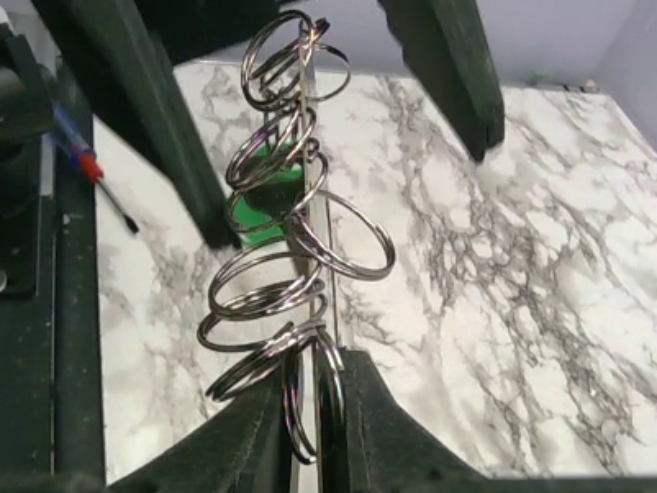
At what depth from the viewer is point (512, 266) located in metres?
0.631

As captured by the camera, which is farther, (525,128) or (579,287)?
(525,128)

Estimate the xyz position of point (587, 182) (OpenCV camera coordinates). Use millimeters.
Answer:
(310, -76, 762)

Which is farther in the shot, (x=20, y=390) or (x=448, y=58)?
(x=20, y=390)

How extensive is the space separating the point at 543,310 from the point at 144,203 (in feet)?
1.240

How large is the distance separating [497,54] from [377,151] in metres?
0.327

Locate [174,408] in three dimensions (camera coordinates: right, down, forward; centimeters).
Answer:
(-10.8, 11.4, 44.8)

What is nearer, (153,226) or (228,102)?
(153,226)

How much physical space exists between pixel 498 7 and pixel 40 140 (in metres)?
0.597

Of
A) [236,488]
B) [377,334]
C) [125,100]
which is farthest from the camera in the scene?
[377,334]

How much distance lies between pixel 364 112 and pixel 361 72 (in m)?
0.085

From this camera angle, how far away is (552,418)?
1.692 feet

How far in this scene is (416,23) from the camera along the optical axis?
155 mm

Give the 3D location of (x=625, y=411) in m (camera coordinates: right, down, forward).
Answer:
(0.256, 0.143, 0.537)

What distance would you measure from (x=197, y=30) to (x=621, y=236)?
637 millimetres

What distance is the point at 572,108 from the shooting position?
0.878m

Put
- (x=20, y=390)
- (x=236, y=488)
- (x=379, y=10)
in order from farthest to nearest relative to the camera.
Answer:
(x=379, y=10)
(x=20, y=390)
(x=236, y=488)

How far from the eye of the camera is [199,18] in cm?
18.5

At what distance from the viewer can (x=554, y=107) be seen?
869 millimetres

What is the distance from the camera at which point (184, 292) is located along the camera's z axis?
519 mm

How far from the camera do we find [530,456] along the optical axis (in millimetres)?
486

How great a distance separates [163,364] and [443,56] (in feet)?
1.245

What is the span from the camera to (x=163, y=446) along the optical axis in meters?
0.428
